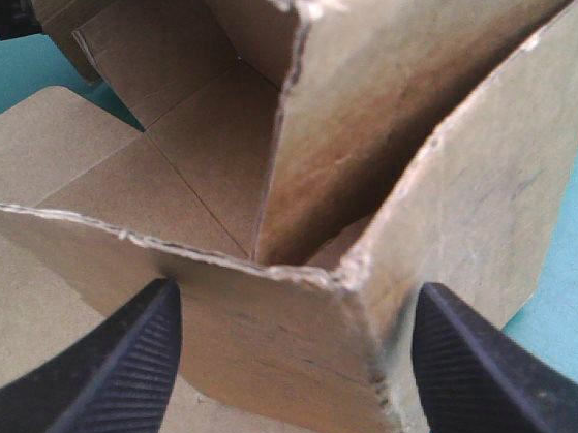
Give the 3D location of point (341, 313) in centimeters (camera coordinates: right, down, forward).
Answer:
(1.0, 1.9, 10.2)

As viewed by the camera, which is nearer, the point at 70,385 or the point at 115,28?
the point at 70,385

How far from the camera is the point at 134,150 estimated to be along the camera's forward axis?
37.7cm

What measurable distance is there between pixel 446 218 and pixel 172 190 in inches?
10.09

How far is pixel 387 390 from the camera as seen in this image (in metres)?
0.141

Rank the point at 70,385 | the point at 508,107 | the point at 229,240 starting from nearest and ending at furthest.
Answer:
the point at 70,385 < the point at 508,107 < the point at 229,240

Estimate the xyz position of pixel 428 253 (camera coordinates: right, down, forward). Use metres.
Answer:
(0.034, 0.009, 0.124)

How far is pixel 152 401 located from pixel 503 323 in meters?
0.193

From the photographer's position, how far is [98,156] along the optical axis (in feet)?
1.257

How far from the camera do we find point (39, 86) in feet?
1.496

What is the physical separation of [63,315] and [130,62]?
0.176 meters

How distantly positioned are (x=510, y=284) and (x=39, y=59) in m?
0.453

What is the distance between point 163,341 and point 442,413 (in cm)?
5.8

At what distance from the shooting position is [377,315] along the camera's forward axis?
11.1 cm

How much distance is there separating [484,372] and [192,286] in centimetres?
6.9

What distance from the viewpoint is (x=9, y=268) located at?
0.361m

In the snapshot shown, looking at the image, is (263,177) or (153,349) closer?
(153,349)

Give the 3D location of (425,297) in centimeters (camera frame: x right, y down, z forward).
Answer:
(3.0, 1.7, 11.3)

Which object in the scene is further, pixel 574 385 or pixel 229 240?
pixel 229 240

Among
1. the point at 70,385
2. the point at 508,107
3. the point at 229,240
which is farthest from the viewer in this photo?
the point at 229,240

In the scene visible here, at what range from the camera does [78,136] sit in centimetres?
39.8

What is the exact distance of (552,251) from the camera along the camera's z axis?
0.281 metres

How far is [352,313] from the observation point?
10.2 cm
